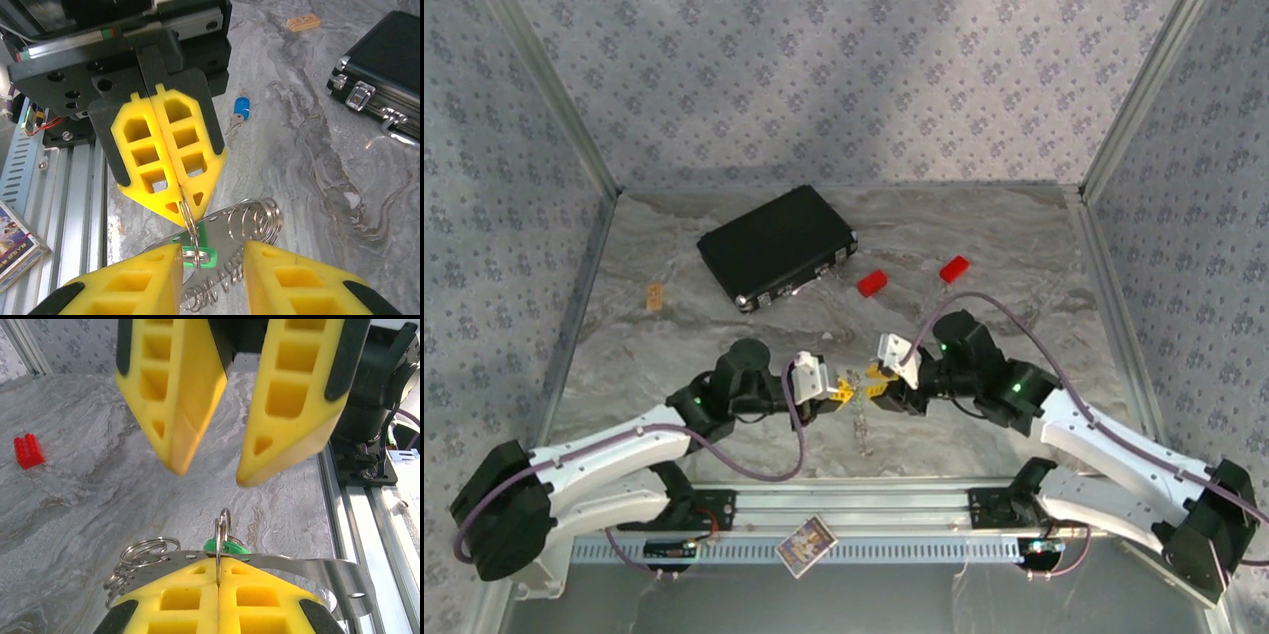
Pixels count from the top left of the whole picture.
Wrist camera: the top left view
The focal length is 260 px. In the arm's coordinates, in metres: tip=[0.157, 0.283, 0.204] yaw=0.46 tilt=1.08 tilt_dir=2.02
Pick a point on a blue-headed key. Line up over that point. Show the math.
Blue-headed key: pixel (241, 108)
Where the gripper would land: (211, 310)
Error right in the picture: about 0.048 m
Error up in the picture: about 0.262 m
Picture right, in the arm's axes = (cos(yaw), sin(yaw)) = (cos(0.46), sin(0.46)) = (0.896, 0.444)
Picture up, in the arm's axes = (-sin(yaw), cos(yaw)) = (-0.444, 0.896)
Move = error right * picture right + error up * picture up = 0.048 * (0.896, 0.444) + 0.262 * (-0.444, 0.896) = (-0.073, 0.256) m
Target = tip + move = (0.157, 0.283) + (-0.073, 0.256) = (0.084, 0.539) m
Length of the move = sqrt((-0.073)^2 + 0.256^2) = 0.266 m
Lined up to begin with (within 0.02 m)? 0.266 >= 0.02, so no
